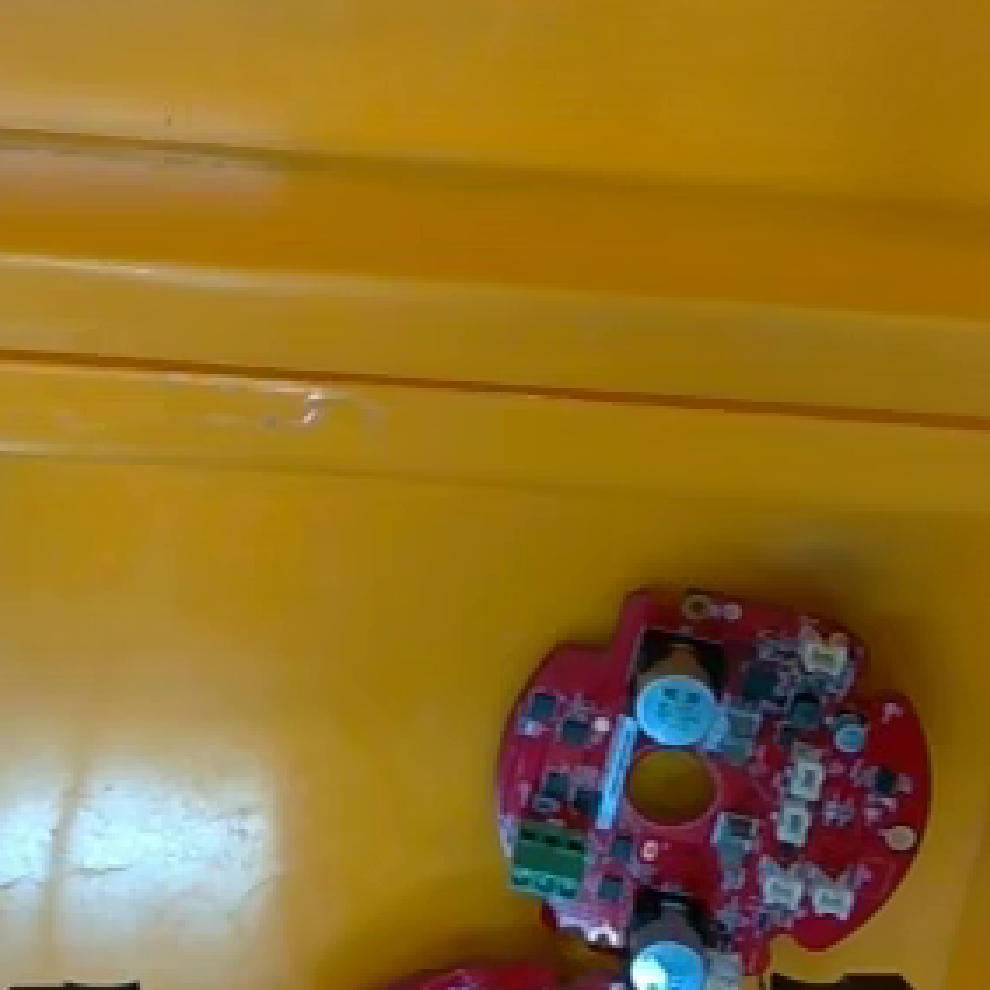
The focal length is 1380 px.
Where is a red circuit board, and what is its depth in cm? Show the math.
Location: (806, 802)
Opposite edges: (519, 706), (912, 861)
Size in the image = √((912 − 519)² + (861 − 706)²) = 422 px
Physical size ≈ 9.1 cm
Depth = focal length × physical size / size in the image = 1380 × 9.1 / 422 = 29.8 cm
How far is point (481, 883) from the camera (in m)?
0.306
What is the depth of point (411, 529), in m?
0.278
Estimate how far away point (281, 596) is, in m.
0.281
